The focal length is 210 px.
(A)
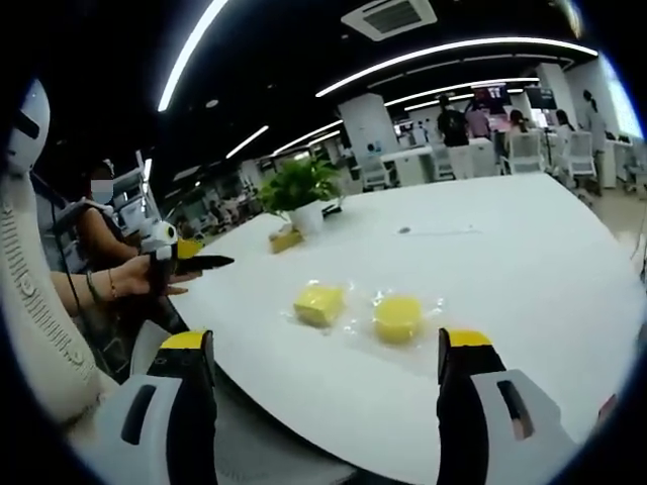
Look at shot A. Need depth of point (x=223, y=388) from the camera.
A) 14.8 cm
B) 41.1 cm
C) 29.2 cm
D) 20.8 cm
C

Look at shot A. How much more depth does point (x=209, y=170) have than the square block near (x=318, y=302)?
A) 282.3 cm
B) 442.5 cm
B

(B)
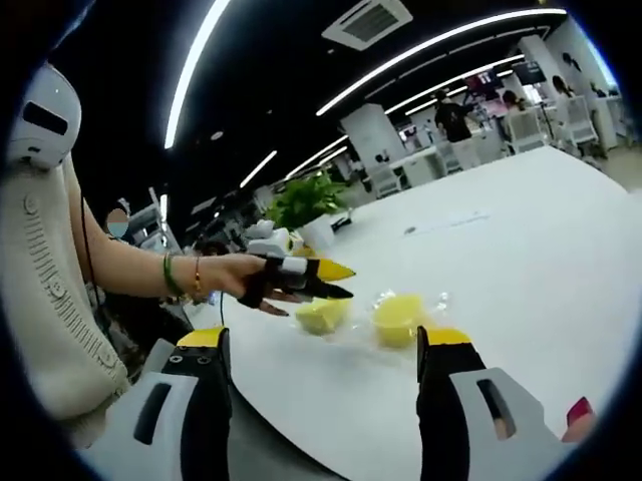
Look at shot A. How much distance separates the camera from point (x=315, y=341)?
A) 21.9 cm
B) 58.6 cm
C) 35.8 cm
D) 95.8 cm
C

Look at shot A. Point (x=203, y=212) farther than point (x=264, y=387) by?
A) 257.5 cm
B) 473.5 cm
B

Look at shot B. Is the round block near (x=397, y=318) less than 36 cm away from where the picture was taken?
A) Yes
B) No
A

